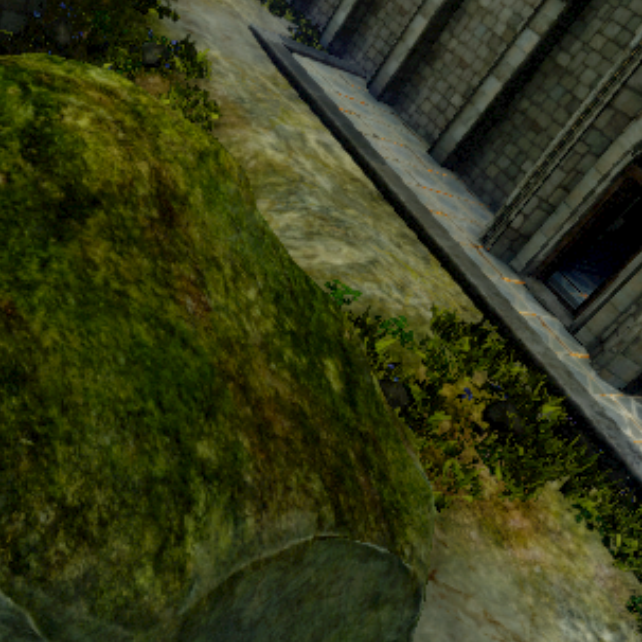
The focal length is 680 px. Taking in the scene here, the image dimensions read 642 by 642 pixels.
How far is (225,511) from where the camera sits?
3.26 metres

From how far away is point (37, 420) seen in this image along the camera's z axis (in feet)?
8.62

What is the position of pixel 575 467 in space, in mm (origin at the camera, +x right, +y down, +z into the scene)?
(3510, 2141, 10000)

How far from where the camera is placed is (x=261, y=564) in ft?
11.2

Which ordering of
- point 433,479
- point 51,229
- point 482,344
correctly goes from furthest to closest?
point 482,344 > point 433,479 > point 51,229

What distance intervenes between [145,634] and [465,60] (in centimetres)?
1945

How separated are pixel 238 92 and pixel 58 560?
14863 millimetres

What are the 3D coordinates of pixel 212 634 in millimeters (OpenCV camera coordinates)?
(-548, 1593, 3194)

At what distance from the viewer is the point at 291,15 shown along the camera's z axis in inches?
933

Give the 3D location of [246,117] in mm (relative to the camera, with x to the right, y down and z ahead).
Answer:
(-1722, -4217, 15362)

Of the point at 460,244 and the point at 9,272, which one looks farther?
the point at 460,244

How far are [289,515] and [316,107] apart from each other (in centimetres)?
1516

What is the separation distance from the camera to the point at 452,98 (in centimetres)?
2004

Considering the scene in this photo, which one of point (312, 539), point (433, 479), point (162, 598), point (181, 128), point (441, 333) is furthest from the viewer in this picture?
point (441, 333)

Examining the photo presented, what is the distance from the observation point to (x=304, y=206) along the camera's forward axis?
1306 centimetres

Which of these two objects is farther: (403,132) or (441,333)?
(403,132)

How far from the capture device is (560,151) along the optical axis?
14722 millimetres

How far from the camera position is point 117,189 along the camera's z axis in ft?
11.6

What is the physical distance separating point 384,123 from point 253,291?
1602 centimetres

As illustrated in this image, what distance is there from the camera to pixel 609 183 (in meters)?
14.4

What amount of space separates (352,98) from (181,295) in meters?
17.3

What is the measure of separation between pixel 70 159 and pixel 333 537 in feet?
8.40

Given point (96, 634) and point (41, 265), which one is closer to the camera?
point (96, 634)
